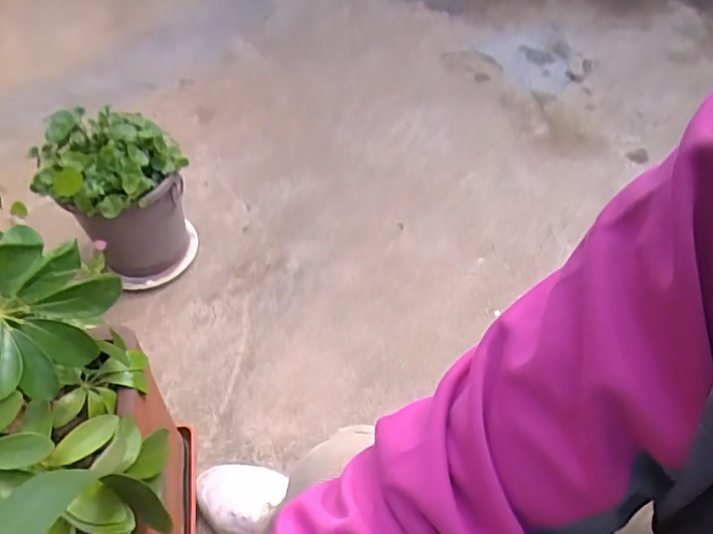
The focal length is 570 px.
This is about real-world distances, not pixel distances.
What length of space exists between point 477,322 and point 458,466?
74.1 cm

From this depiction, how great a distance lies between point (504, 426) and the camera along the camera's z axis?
250 mm

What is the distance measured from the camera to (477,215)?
1133 millimetres

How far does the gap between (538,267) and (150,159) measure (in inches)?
27.79

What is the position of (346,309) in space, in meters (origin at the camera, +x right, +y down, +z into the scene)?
(-0.017, 0.077, 1.042)

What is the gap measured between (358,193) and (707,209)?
104.0cm

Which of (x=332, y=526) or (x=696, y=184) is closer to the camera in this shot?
(x=696, y=184)

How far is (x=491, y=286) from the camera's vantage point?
1.032m

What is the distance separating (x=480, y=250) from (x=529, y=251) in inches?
3.58

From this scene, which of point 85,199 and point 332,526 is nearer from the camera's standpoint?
point 332,526

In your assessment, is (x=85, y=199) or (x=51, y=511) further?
(x=85, y=199)

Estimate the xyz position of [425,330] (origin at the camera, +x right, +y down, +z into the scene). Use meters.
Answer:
(0.117, 0.108, 0.974)

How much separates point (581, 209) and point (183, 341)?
788mm

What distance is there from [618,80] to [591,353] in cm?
143.2

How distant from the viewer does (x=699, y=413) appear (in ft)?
0.641

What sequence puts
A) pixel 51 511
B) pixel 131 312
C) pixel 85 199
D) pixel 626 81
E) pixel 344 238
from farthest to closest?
pixel 626 81
pixel 344 238
pixel 131 312
pixel 85 199
pixel 51 511

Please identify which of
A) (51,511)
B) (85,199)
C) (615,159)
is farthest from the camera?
(615,159)

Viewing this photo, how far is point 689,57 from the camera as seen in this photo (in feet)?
4.847

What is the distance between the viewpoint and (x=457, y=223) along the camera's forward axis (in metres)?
1.115

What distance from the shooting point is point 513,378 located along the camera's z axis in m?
0.254

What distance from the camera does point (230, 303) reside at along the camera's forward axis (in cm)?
102.6

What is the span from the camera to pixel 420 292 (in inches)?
40.43

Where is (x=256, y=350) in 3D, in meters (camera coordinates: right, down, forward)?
(-0.168, 0.141, 0.968)
